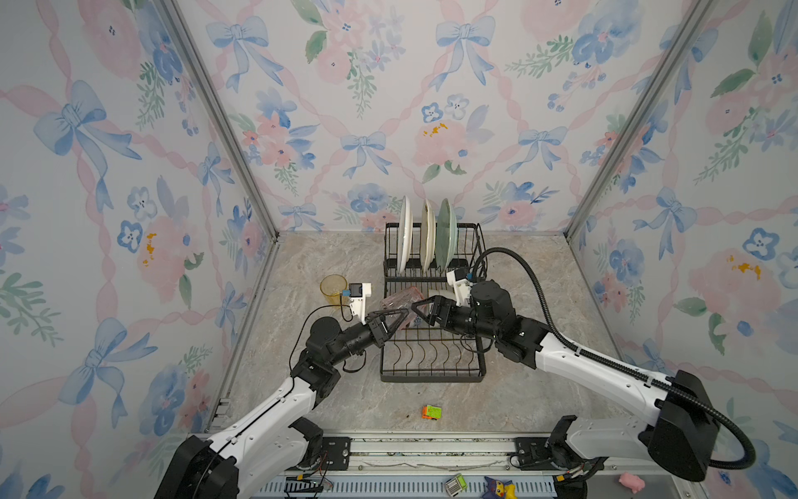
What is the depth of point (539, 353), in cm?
53.8
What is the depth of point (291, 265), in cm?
112.9
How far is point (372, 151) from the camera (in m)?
1.004
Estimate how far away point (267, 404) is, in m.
0.519
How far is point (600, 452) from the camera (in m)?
0.584
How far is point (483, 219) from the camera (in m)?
1.231
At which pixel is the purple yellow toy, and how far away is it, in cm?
(508, 487), 69.3 cm
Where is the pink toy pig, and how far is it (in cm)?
(636, 484), 69.8 cm
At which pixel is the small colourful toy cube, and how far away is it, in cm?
(428, 411), 79.3 cm
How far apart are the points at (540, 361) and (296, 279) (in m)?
0.831
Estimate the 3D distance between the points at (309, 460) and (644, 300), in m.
0.973
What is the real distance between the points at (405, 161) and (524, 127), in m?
0.379
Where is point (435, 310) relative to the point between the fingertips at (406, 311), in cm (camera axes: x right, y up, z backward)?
6.2, 1.2, 6.2
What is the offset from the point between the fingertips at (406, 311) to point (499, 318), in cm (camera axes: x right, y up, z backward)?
17.5, 0.7, 13.9
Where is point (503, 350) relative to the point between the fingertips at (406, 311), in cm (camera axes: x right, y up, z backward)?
18.1, -5.3, 13.9
